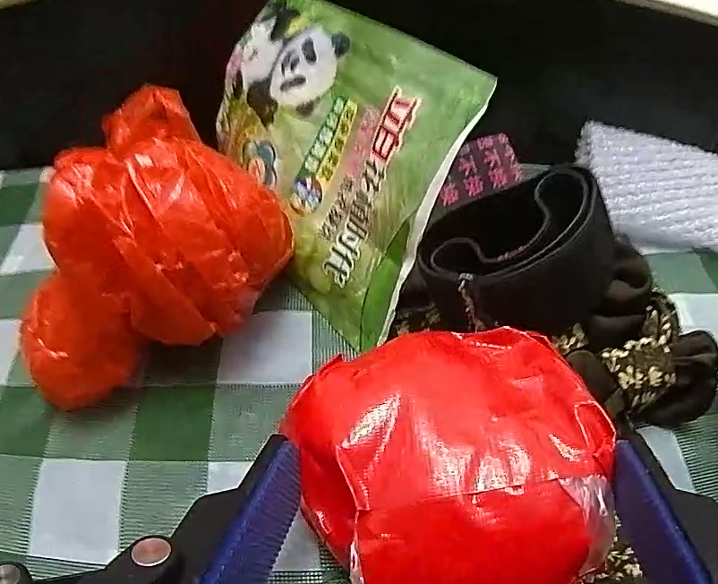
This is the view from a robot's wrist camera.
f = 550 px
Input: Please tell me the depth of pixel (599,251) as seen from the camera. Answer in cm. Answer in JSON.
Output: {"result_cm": 14.6}
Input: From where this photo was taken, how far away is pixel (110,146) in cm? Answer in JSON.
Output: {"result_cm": 19.8}
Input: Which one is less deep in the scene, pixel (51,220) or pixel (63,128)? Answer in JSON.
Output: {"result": "pixel (51,220)"}
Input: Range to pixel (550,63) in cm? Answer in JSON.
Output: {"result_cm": 22.2}
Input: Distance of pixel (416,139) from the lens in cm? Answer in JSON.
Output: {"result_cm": 15.6}
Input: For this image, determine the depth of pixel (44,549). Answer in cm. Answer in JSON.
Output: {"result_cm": 12.8}
